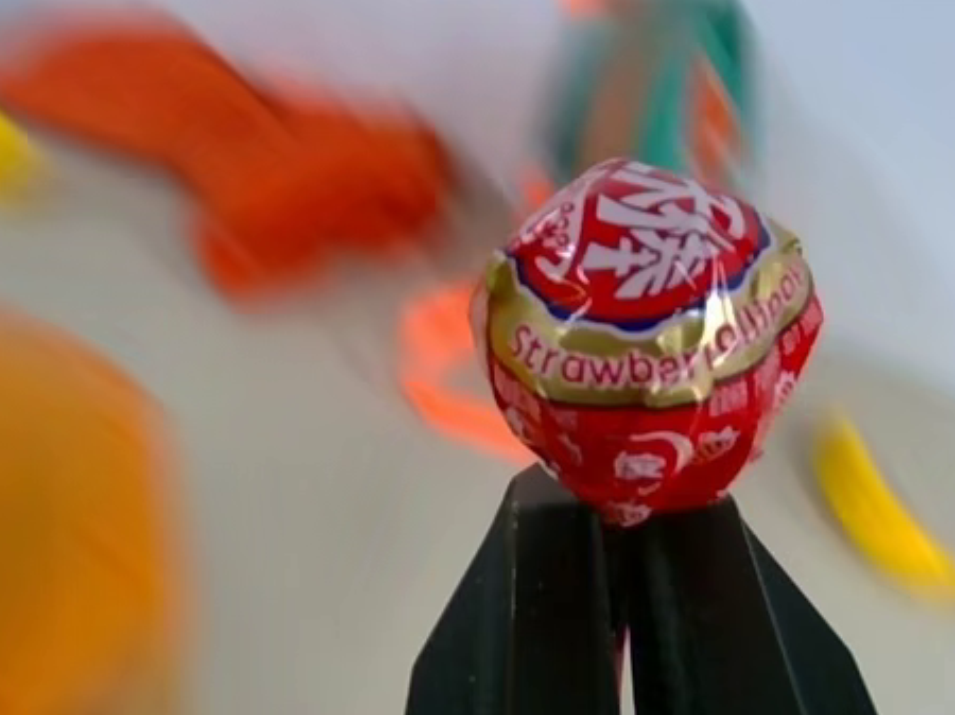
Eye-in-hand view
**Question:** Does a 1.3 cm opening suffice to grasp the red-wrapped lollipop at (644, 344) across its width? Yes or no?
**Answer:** No

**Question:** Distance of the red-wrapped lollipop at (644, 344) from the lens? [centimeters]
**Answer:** I'd estimate 6.5 cm.

